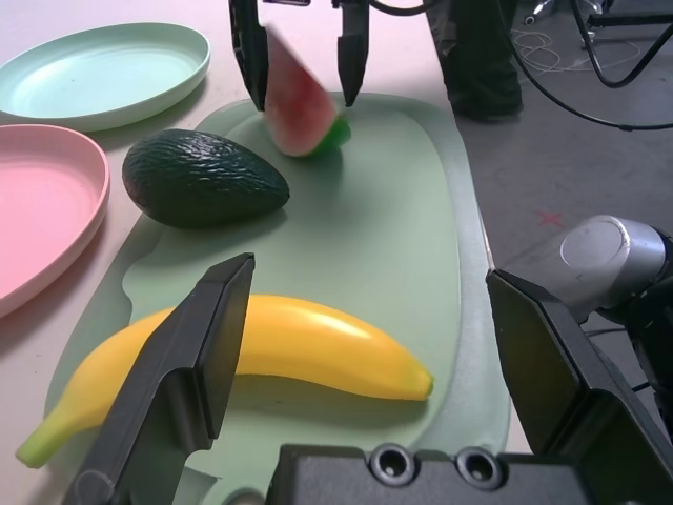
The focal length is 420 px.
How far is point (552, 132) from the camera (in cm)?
150.5
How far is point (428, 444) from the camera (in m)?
0.163
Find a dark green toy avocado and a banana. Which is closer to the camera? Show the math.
Dark green toy avocado: pixel (190, 179), depth ≈ 21.6 cm
Banana: pixel (296, 339), depth ≈ 16.1 cm
Depths: 16.1 < 21.6
Closer: banana
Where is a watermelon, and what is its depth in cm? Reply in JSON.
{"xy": [302, 118], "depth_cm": 28.2}
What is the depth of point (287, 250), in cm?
24.0
